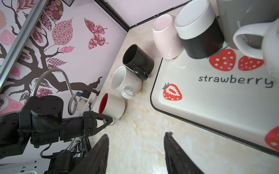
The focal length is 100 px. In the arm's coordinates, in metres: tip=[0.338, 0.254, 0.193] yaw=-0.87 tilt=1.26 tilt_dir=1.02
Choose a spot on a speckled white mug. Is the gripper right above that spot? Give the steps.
Speckled white mug: pixel (125, 81)
Where the gripper would land: (196, 151)
Offset right in the picture ≈ -0.125 m
Offset up in the picture ≈ 0.185 m
Picture right, in the arm's axes = (cos(yaw), sin(yaw)) = (cos(-0.87), sin(-0.87)) = (0.645, -0.764)
Picture up, in the arm's axes = (-sin(yaw), cos(yaw)) = (0.764, 0.645)
Move = offset right × picture right + offset up × picture up = -0.125 × (0.645, -0.764) + 0.185 × (0.764, 0.645) = (0.061, 0.215) m
Target = tip + move = (0.338, 0.254) + (0.061, 0.215) = (0.399, 0.469) m
Length of the move = √(0.061² + 0.215²) = 0.223 m
Lined up (within 0.02 m)? 0.223 ≥ 0.02, so no
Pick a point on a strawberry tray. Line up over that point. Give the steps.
Strawberry tray: pixel (166, 108)
Where the gripper would land: (196, 151)
Offset right in the picture ≈ -0.043 m
Offset up in the picture ≈ 0.096 m
Picture right, in the arm's axes = (cos(yaw), sin(yaw)) = (cos(-0.87), sin(-0.87)) = (0.645, -0.764)
Picture up, in the arm's axes = (-sin(yaw), cos(yaw)) = (0.764, 0.645)
Move = offset right × picture right + offset up × picture up = -0.043 × (0.645, -0.764) + 0.096 × (0.764, 0.645) = (0.046, 0.095) m
Target = tip + move = (0.338, 0.254) + (0.046, 0.095) = (0.384, 0.349) m
Length of the move = √(0.046² + 0.095²) = 0.106 m
Already lined up (within 0.02 m)? 0.106 ≥ 0.02, so no
